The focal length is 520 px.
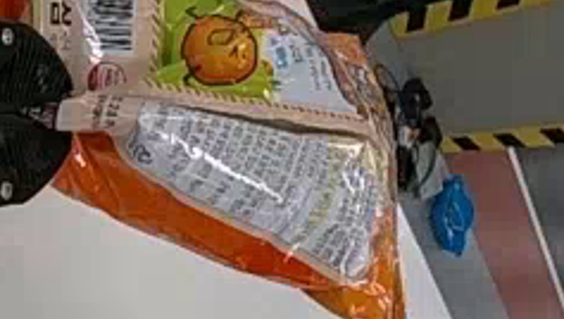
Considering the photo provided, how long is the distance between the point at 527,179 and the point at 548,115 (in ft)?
4.92

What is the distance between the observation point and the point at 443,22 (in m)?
2.16

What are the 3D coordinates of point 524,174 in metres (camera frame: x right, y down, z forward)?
(1.556, 0.089, 3.529)

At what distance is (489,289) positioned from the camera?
2.81 m

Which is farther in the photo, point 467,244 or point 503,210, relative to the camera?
point 503,210

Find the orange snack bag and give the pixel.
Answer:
[243, 170]

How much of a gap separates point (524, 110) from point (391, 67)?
0.56 m

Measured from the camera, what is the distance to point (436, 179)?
93.29 inches

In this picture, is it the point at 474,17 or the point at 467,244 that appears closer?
the point at 474,17

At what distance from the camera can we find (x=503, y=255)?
3.08 m

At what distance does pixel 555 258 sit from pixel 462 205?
1861 millimetres

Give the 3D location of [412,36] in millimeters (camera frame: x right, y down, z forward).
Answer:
(561, -536, 2268)

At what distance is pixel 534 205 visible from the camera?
362.6cm

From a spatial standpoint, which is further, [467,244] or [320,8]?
[467,244]

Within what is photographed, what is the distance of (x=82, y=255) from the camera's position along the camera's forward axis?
39.9 centimetres

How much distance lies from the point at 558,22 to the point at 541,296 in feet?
7.22

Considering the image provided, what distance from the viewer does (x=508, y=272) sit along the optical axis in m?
3.12

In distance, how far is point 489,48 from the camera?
2137 millimetres
